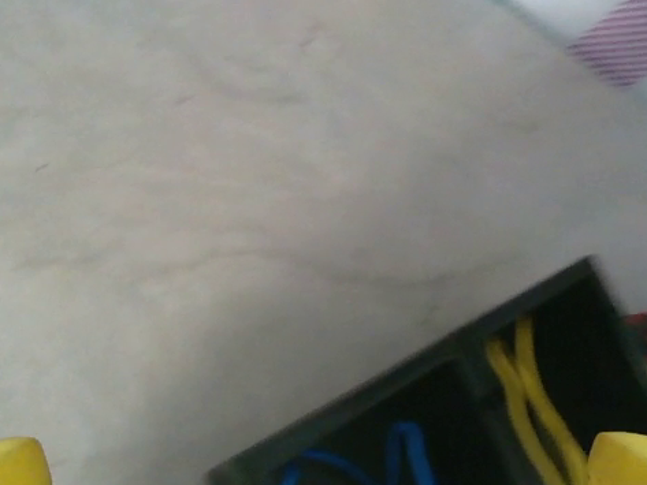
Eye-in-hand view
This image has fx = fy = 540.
is the point at (48, 381) further away than 50 cm from cam
(Y/N)

N.

How far off is the point at (576, 461) from whoever took this picture? Answer in centimetres. Leave out the unit.

24

closer to camera: the point at (326, 301) or the point at (524, 414)?

point at (524, 414)

what depth is the point at (505, 384) at
Answer in centimetres. Leave out the unit.

25

Tell me how far into the scene the point at (372, 238) sits, measured from the camera. Answer in centimetres. Leave out the unit.

34

